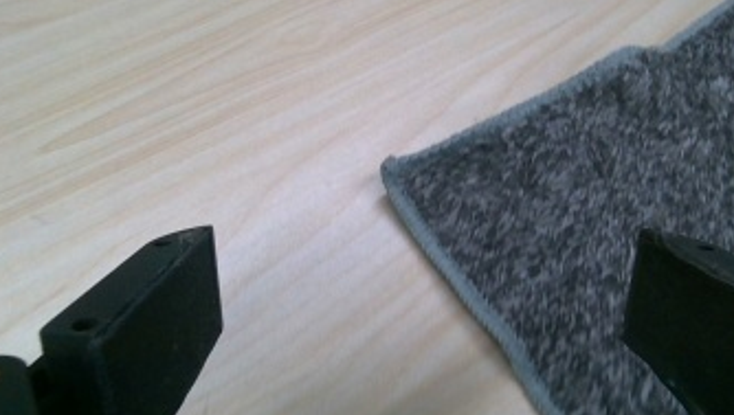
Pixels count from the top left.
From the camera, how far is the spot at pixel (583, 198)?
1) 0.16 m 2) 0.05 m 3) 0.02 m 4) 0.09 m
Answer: 1
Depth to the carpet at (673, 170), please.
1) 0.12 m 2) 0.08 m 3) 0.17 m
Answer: 3
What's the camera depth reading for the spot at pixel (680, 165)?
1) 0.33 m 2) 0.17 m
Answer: 2
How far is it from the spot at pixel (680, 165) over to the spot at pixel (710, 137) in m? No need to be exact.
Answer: 0.02 m
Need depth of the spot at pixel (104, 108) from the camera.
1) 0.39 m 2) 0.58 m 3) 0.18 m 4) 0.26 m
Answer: 3
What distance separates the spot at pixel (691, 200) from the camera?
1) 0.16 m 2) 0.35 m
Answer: 1
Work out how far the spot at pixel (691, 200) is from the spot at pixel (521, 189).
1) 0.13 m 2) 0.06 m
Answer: 2
